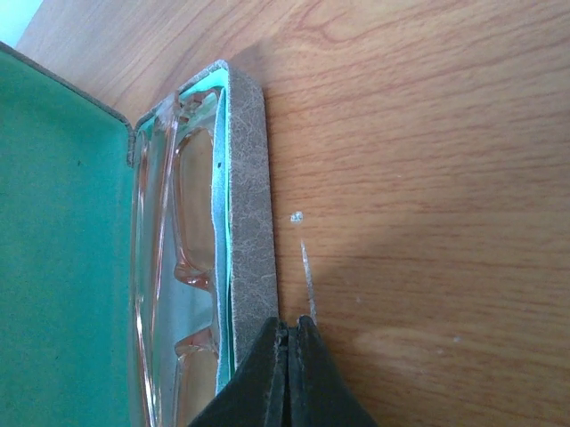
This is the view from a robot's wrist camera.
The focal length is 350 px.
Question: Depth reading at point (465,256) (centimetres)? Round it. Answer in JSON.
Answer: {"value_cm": 7}

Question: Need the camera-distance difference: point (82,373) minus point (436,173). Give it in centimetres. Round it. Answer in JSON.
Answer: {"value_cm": 4}

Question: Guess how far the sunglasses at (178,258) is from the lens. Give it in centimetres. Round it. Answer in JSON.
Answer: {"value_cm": 13}

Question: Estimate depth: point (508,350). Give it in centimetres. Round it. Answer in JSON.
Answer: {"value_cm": 7}

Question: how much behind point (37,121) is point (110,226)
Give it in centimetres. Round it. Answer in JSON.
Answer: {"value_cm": 2}

